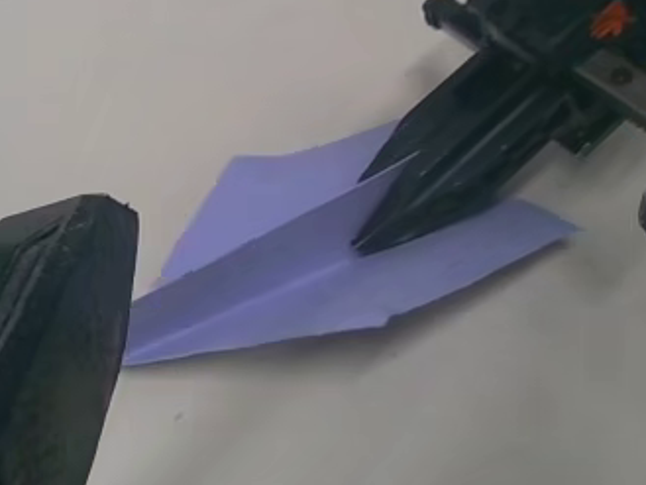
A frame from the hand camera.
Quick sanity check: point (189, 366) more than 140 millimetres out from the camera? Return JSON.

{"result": true}

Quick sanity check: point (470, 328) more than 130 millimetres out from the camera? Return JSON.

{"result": true}

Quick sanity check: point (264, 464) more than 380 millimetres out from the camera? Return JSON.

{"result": false}

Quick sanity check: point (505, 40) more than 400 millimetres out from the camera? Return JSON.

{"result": false}

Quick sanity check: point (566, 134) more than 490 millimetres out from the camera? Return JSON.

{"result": false}

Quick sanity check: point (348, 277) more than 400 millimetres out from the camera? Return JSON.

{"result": false}

